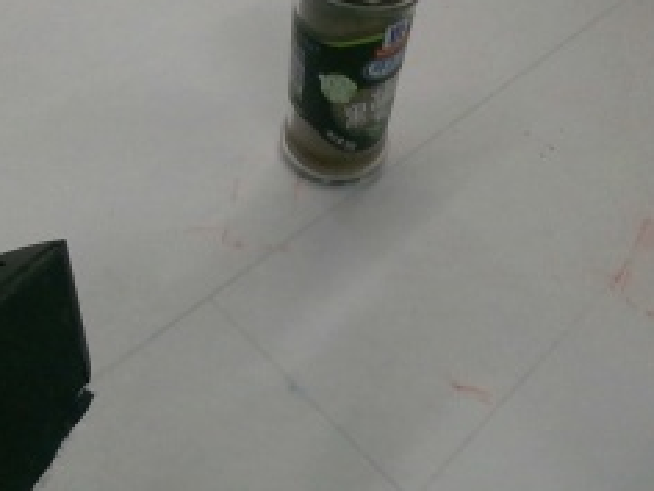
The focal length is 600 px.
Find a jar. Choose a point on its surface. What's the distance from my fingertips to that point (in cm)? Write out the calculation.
Where the fingertips would meet: at (376, 293), depth ≈ 10.8 cm
Jar: at (350, 20), depth ≈ 16.8 cm
Ahead = object depth − fingertip depth = 16.8 − 10.8 = 6.0 cm
Right of the fingertips ≈ -0.4 cm
Down from the fingertips ≈ -7.9 cm
Distance = √(ahead² + right² + down²) = √(6.0² + (-0.4)² + (-7.9)²) = 9.9 cm
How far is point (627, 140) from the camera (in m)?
0.262
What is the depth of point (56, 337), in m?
0.081
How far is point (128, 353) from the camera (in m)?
0.187
